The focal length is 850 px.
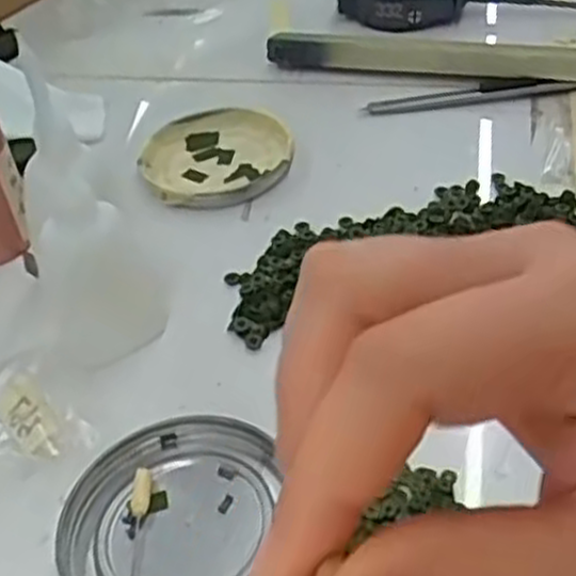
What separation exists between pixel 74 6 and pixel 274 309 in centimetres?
34.2

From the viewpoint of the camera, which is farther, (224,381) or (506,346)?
(224,381)

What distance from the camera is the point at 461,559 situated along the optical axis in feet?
0.443

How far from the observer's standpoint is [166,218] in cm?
42.7

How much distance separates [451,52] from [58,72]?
0.931 ft

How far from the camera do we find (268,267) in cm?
39.4

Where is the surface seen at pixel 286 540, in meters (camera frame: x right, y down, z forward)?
(0.000, 0.039, 0.137)

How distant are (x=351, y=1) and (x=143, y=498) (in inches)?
14.81

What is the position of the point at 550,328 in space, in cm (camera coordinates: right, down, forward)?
(4.3, 0.7, 13.7)

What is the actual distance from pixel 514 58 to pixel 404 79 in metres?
0.067

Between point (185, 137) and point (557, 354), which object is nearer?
point (557, 354)

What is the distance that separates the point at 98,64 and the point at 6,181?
0.759 ft

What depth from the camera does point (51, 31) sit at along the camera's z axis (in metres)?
0.601

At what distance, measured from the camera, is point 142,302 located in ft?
1.164

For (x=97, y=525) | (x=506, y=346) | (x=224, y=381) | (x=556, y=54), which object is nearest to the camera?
(x=506, y=346)

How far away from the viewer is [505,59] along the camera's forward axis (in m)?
0.479

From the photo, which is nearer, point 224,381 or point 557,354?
point 557,354

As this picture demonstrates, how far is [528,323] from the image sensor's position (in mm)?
137

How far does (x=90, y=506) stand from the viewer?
30.9 cm

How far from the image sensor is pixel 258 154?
1.521ft

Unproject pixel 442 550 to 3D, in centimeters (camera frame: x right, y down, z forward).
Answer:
(2.4, 4.1, 13.5)

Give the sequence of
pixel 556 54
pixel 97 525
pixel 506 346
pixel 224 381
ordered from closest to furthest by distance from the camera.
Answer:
pixel 506 346 < pixel 97 525 < pixel 224 381 < pixel 556 54

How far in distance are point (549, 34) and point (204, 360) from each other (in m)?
0.352
